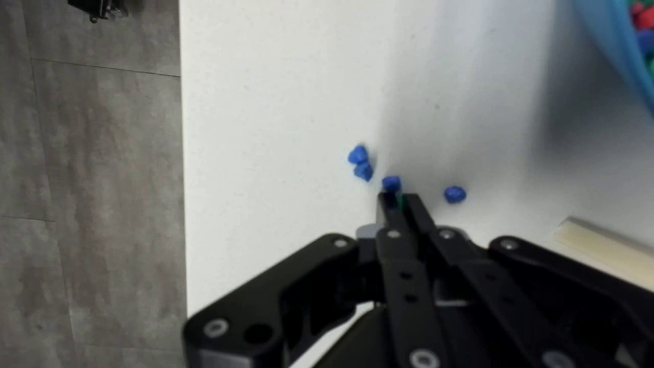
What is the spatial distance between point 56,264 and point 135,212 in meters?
0.325

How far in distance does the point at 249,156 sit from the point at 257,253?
0.049 metres

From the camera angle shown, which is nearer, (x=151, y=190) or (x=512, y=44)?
(x=512, y=44)

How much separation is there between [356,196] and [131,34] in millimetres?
988

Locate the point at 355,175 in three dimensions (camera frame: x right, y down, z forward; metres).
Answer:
(0.012, -0.004, 0.164)

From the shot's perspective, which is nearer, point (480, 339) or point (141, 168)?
point (480, 339)

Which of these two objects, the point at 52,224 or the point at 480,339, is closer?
the point at 480,339

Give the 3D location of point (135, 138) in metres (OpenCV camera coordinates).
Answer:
(-0.529, -0.129, 1.024)

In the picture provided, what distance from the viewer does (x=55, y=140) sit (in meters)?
1.023

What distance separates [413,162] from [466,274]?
0.074 m

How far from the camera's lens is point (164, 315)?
1.237 m

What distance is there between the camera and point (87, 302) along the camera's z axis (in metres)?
1.215

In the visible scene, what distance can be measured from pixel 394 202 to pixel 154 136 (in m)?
1.013

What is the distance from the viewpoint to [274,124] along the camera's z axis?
6.22 inches

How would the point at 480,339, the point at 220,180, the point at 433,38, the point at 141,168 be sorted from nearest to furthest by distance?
the point at 480,339
the point at 433,38
the point at 220,180
the point at 141,168

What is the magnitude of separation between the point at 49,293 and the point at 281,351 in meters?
1.450

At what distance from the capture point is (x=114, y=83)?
971 mm

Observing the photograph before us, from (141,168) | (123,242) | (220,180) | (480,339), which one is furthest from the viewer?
(123,242)

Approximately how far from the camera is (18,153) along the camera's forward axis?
1.036m

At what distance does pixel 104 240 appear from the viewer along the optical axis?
1.135 m

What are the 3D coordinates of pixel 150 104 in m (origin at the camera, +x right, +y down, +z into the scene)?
(-0.471, -0.214, 0.992)

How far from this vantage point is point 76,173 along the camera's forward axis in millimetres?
1057

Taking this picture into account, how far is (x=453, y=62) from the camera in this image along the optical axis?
0.149 metres
